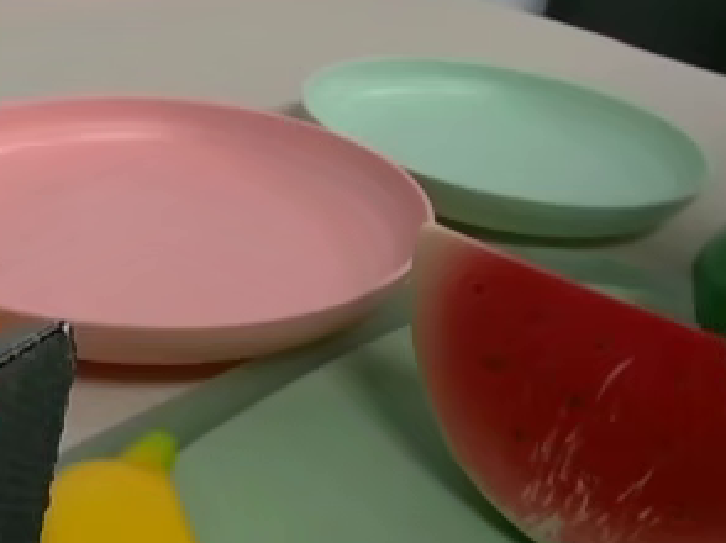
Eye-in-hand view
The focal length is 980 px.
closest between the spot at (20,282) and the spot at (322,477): spot at (322,477)
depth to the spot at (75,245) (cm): 32.3
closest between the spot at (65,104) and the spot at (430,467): spot at (430,467)
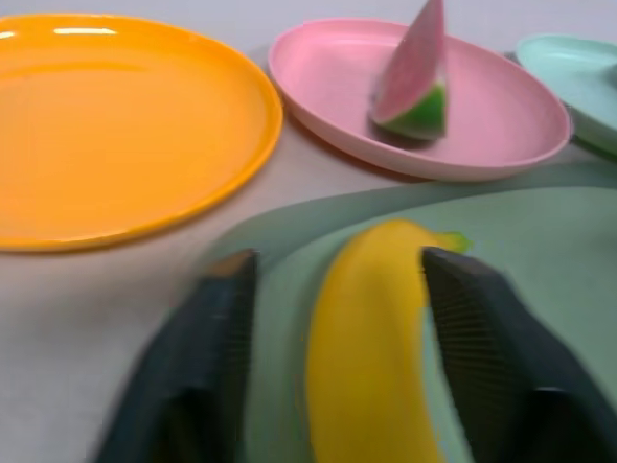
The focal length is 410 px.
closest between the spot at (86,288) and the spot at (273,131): spot at (86,288)
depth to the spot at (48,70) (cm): 25.0
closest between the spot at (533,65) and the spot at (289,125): spot at (289,125)
